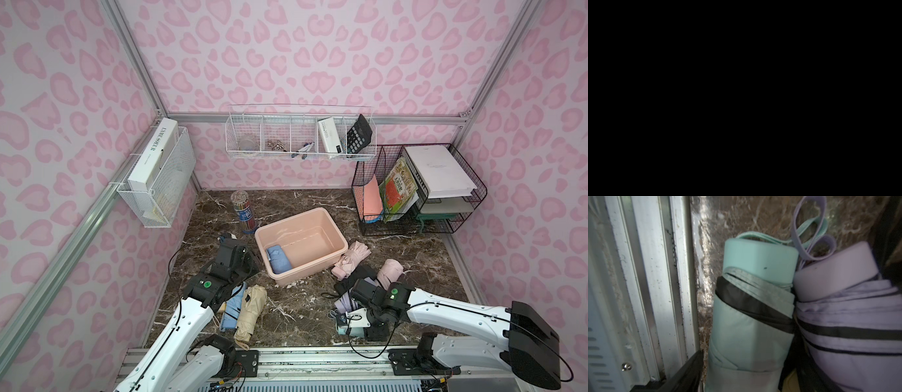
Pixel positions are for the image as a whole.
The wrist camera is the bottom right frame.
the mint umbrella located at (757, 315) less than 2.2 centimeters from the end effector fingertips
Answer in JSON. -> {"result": false}
